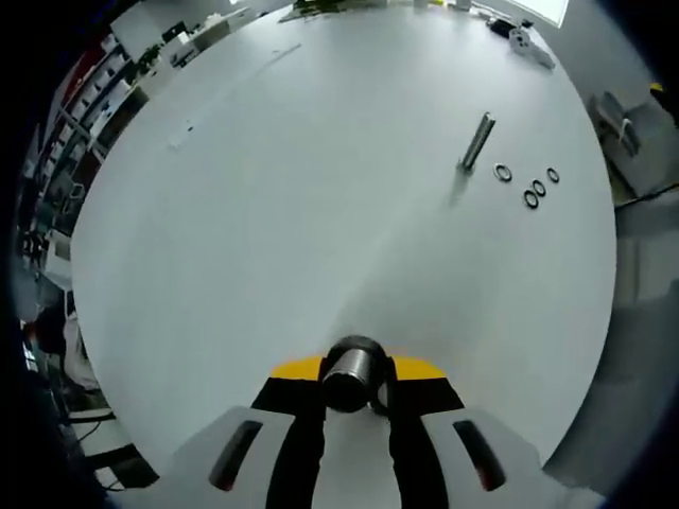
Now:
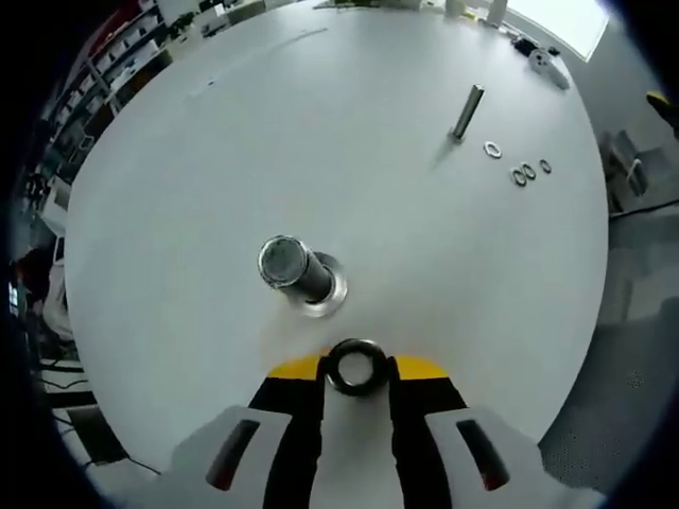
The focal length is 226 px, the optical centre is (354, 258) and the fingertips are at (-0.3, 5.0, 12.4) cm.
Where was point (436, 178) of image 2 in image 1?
[453, 217]
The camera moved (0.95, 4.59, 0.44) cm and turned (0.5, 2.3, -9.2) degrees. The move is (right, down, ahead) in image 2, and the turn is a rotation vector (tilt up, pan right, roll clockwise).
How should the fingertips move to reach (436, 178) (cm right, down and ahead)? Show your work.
Same point in image 1: (453, 217)
Lens distortion: too large to triangulate
Depth by eye ≈ 15.6 cm
Right of the camera ≈ 6.3 cm
Down from the camera ≈ -6.1 cm
Offset = (right, down, depth) - fingertips = (6.3, -6.1, 15.6) - (-0.3, 5.0, 12.4) = (6.6, -11.1, 3.2) cm
Between the fingers? no
